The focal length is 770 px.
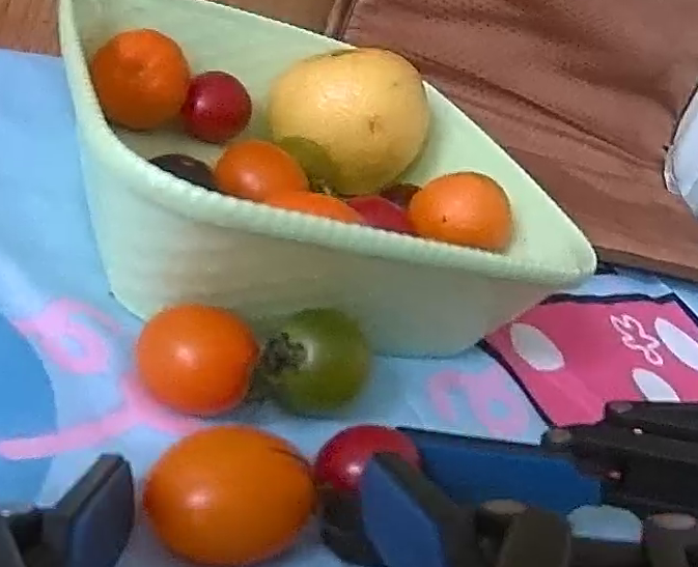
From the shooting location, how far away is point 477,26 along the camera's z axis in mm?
475

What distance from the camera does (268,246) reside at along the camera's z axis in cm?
18.4

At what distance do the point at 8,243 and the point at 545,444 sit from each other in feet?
0.516

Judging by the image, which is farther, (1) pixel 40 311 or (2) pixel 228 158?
(2) pixel 228 158

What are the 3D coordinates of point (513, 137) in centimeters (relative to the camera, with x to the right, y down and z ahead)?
(11.0, -9.6, 50.0)

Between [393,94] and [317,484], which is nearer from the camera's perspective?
[317,484]

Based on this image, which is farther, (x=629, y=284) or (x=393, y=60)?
(x=629, y=284)

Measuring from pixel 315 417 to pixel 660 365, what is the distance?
208mm

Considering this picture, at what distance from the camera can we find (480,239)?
0.266 m

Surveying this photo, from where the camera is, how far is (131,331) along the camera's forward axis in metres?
0.203

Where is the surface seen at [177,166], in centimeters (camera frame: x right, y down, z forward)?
(-5.0, -3.5, 22.5)

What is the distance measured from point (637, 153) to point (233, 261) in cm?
52.0

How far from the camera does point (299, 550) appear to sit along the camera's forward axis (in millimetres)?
172

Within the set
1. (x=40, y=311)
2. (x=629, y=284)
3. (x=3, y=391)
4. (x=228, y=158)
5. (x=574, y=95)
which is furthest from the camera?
(x=574, y=95)

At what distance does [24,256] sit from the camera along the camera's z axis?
0.206 m

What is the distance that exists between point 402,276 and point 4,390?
106 millimetres

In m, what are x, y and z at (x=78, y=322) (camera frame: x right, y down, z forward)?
(-0.071, 0.010, 0.195)

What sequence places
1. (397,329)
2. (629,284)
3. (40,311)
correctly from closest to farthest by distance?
1. (40,311)
2. (397,329)
3. (629,284)

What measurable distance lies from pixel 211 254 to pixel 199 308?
0.014 m

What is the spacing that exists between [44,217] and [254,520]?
4.95 inches

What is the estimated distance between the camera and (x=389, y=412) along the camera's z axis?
0.747ft

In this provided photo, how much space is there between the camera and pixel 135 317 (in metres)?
0.207

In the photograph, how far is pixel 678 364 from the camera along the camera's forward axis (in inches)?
14.01
